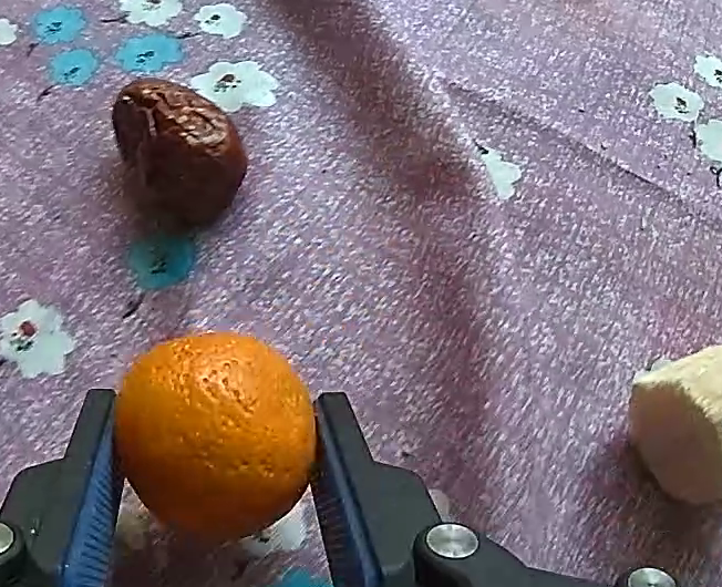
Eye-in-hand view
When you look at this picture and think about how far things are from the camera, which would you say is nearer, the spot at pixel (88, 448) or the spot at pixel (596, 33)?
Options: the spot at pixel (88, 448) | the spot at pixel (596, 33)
the spot at pixel (88, 448)
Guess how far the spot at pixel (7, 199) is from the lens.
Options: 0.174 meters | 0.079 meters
0.174 meters
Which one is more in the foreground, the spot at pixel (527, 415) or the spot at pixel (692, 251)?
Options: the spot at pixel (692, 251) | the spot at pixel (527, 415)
the spot at pixel (527, 415)
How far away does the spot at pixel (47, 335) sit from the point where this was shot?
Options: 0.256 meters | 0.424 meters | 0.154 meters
0.154 meters
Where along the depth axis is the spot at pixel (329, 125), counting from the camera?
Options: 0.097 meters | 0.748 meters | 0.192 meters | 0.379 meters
0.192 meters
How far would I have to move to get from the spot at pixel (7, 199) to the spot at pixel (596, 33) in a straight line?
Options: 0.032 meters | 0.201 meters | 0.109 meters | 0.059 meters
0.201 meters
